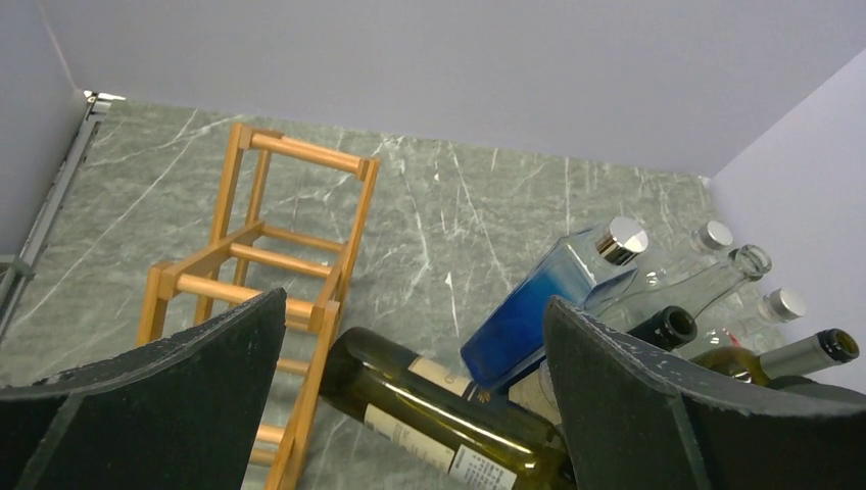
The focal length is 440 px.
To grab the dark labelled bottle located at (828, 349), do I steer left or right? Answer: I'm going with right.
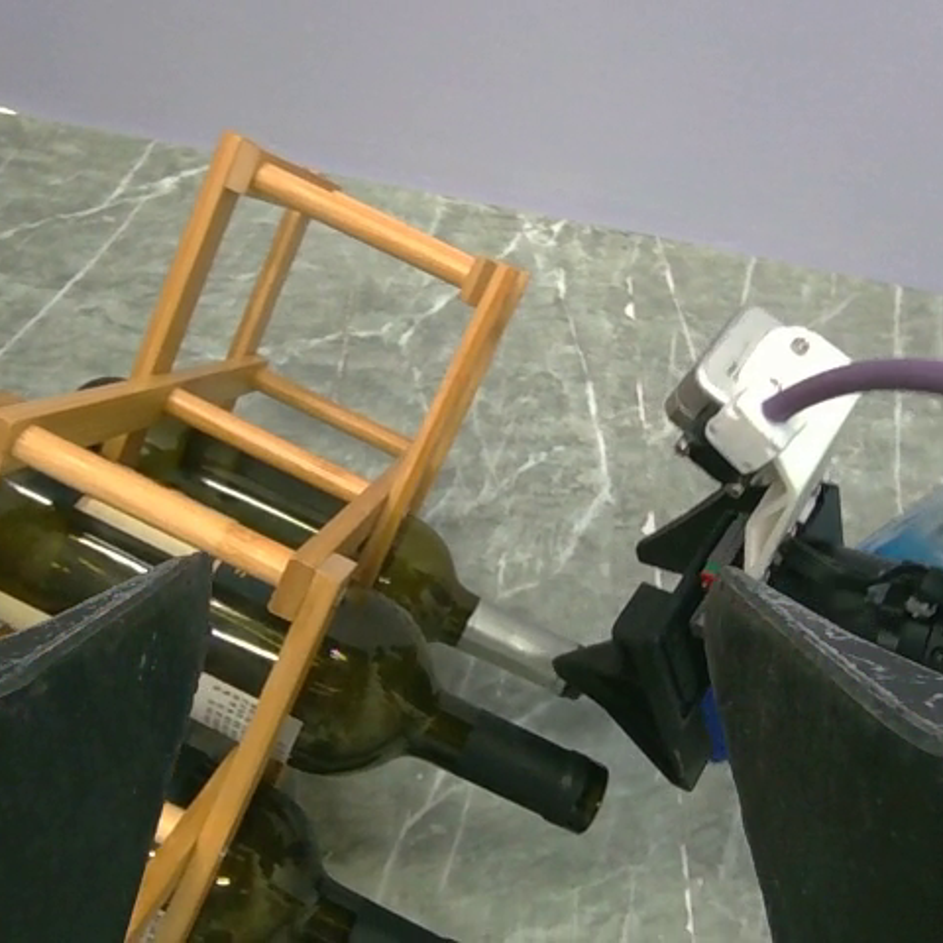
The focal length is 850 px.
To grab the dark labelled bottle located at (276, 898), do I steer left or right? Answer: I'm going with left.
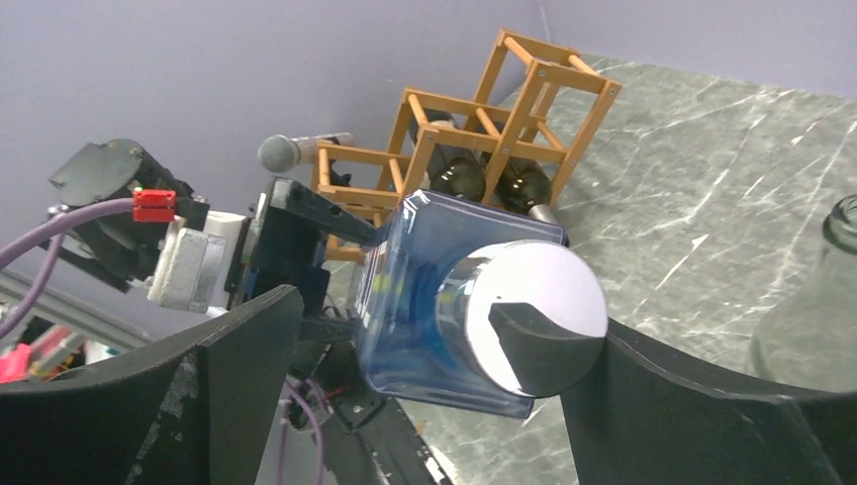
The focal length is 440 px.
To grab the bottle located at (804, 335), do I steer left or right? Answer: I'm going with right.
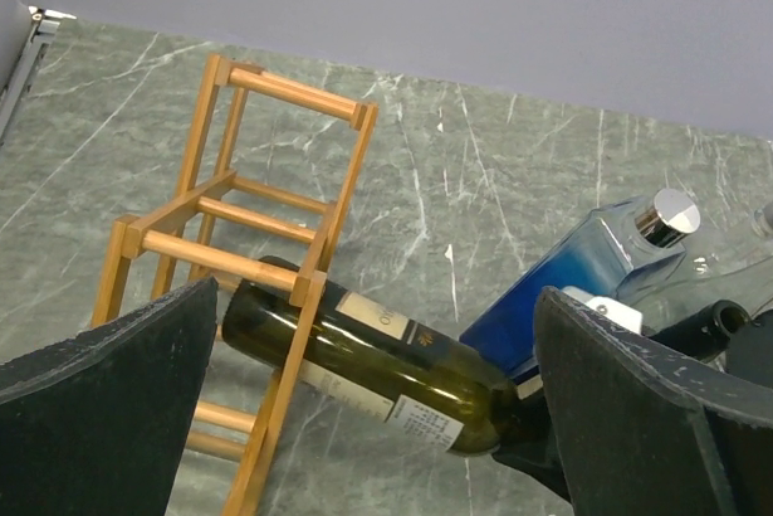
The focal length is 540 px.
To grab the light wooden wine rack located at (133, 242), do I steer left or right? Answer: I'm going with left.
